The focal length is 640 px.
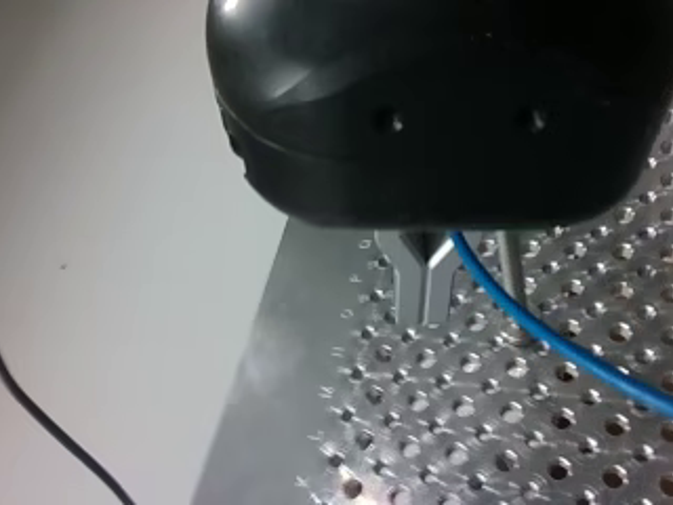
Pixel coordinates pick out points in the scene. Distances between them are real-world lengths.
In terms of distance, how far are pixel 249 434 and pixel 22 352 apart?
0.157 meters

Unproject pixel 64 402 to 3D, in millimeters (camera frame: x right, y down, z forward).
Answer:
(-141, 78, 339)

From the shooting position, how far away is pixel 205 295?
350 millimetres

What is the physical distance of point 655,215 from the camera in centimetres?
28.7

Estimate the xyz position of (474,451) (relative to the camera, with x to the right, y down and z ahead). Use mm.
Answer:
(56, 81, 257)

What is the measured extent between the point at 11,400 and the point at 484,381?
251 millimetres

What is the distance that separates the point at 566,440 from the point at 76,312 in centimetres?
27.1

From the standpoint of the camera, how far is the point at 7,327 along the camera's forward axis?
1.253 feet

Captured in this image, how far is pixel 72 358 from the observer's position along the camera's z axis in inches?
13.95

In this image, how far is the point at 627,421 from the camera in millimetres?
244

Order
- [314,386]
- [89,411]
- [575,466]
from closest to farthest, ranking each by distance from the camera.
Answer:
1. [575,466]
2. [314,386]
3. [89,411]

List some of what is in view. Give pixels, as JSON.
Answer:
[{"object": "thin post", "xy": [510, 276]}, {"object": "cable", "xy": [596, 365]}]

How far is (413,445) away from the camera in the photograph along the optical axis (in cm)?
26.6

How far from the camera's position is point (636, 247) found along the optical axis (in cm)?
28.3

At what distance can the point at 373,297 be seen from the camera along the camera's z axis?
1.028ft

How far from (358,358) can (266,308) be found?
6.0cm

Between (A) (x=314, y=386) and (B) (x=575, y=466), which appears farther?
(A) (x=314, y=386)

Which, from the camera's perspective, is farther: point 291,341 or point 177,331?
point 177,331
